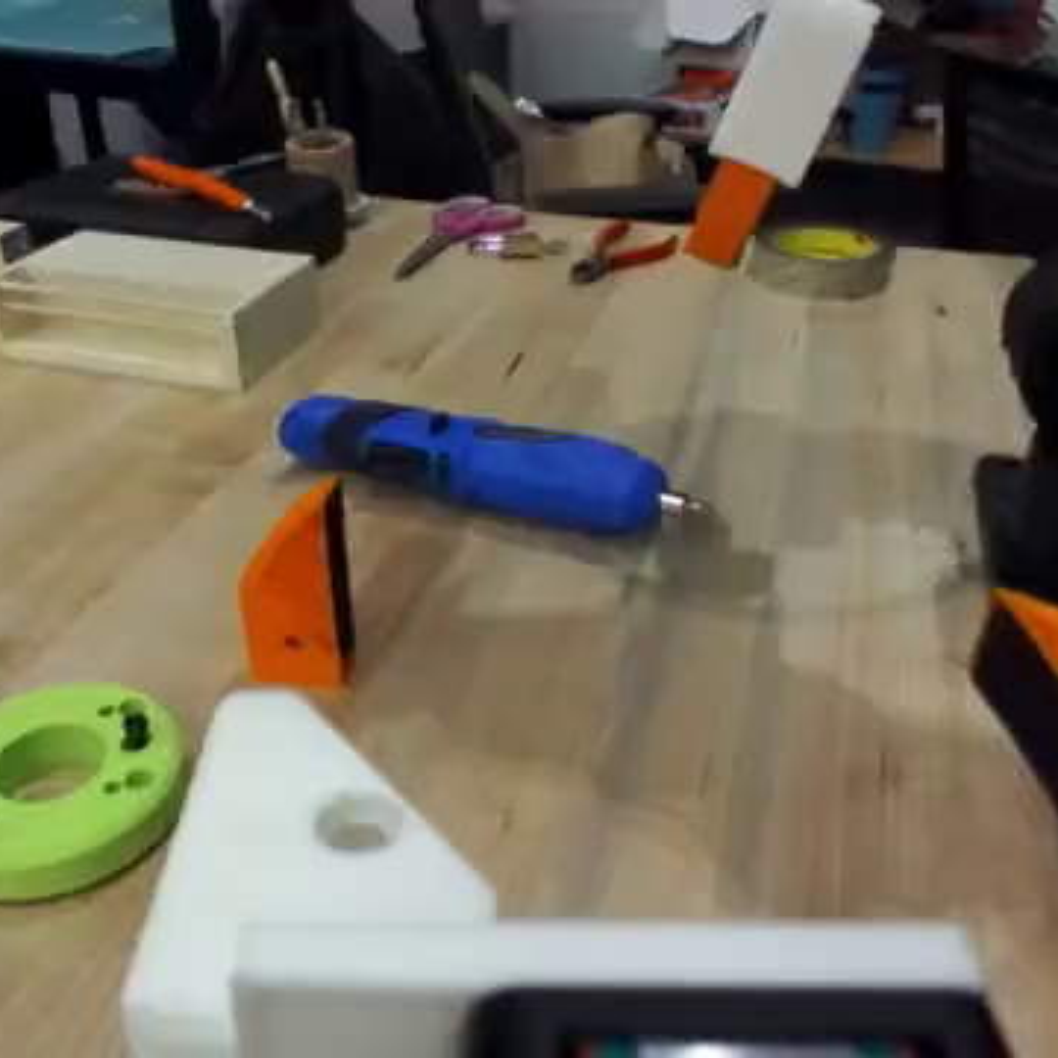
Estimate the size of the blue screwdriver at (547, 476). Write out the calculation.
Real size ≈ 22.5 cm
Endpoints: (280, 423), (706, 508)
Size in the image = √((706 − 280)² + (508 − 423)²) = 434 px
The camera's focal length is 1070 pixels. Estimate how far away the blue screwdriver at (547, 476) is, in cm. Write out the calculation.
Distance from the camera = focal length × real size / size in the image = 1070 × 22.5 / 434 = 55.5 cm
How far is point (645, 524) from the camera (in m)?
0.51
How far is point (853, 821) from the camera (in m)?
0.37
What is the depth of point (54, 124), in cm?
233.6
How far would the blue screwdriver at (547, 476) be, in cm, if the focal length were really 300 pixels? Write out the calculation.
Distance from the camera = focal length × real size / size in the image = 300 × 22.5 / 434 = 15.6 cm
